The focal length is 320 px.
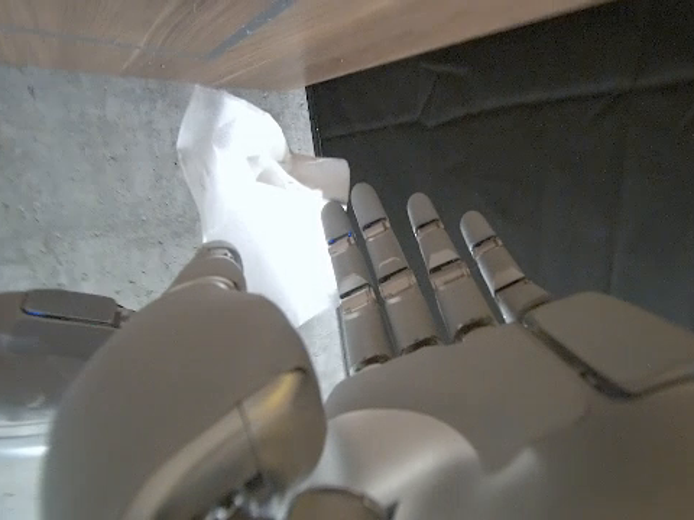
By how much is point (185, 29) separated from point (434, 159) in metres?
0.386

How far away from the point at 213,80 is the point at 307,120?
24.9 centimetres

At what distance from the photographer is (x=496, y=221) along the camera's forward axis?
48.2 centimetres

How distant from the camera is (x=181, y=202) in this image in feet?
2.598

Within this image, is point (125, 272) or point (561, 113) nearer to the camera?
point (561, 113)

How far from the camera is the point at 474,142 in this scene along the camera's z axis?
489 mm

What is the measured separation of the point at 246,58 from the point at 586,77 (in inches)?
19.01

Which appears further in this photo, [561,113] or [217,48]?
[217,48]

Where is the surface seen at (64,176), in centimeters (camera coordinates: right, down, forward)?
(-53.5, -14.5, 68.0)

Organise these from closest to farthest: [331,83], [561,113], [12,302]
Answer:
1. [12,302]
2. [561,113]
3. [331,83]

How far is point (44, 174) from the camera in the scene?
0.664 meters

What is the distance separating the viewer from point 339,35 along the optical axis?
42.9 centimetres

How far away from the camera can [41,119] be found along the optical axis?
644mm

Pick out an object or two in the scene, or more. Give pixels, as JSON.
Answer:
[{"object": "white paper", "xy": [263, 217]}]

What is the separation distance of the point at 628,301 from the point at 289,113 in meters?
0.819

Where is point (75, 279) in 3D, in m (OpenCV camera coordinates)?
(-0.551, 0.038, 0.722)

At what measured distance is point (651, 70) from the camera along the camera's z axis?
0.317 m

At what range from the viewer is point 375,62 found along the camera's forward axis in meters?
0.553
